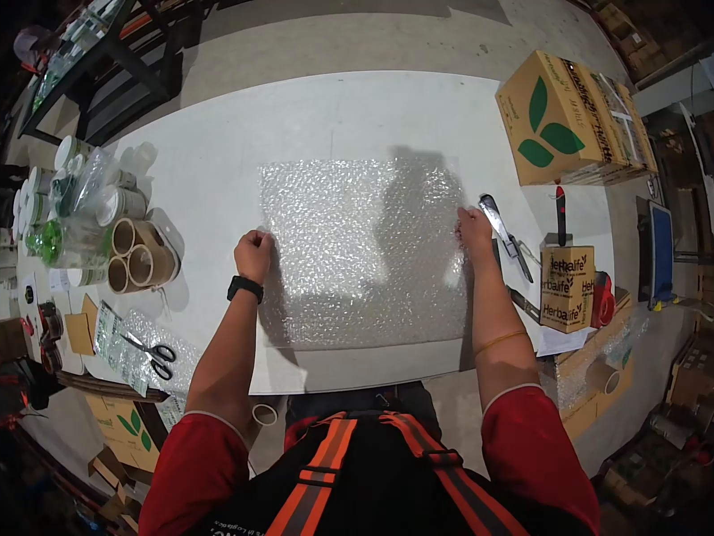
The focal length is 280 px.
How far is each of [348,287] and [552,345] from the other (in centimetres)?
56.7

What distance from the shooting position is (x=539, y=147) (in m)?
0.457

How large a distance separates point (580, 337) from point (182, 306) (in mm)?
1080

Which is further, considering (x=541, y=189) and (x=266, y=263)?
(x=541, y=189)

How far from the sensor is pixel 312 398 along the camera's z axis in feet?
1.844

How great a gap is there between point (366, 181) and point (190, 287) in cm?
47.1

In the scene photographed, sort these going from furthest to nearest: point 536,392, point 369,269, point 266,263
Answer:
point 369,269
point 266,263
point 536,392

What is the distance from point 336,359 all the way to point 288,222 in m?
0.304

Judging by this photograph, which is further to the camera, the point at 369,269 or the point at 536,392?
the point at 369,269

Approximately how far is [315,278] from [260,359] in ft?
0.762

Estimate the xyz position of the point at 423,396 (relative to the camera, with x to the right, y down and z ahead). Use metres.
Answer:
(0.176, 0.345, 0.662)

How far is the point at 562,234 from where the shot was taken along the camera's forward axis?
22.58 inches

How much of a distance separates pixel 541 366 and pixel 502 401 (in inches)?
24.36

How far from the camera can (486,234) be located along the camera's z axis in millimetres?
472

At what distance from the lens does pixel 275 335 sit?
1.816 feet

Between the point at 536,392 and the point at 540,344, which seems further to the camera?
the point at 540,344

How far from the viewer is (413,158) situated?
1.845 feet

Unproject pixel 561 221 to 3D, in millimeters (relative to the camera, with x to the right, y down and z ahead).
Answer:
(541, -126, 573)

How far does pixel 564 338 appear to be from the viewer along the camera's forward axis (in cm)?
57.2

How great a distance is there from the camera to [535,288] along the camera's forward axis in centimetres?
57.5

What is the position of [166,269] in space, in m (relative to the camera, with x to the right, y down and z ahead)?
(-0.427, 0.002, 0.507)

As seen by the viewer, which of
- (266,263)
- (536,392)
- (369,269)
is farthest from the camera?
(369,269)

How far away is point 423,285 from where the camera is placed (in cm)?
55.6
